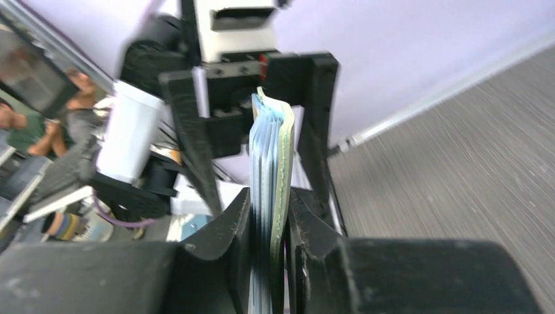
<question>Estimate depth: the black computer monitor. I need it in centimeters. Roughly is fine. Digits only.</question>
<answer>52</answer>
